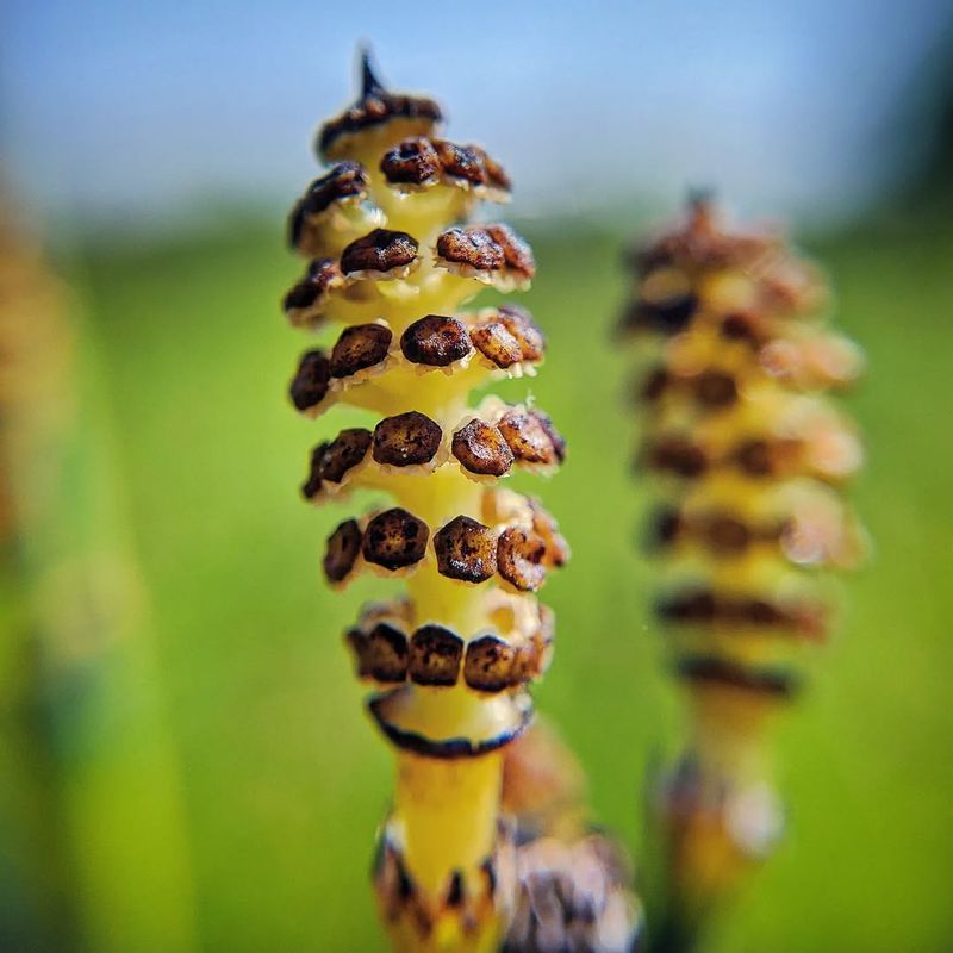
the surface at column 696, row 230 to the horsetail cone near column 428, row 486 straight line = 1.7cm
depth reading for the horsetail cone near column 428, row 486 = 3.7cm
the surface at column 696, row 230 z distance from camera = 5.1cm
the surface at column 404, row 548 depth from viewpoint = 3.6cm
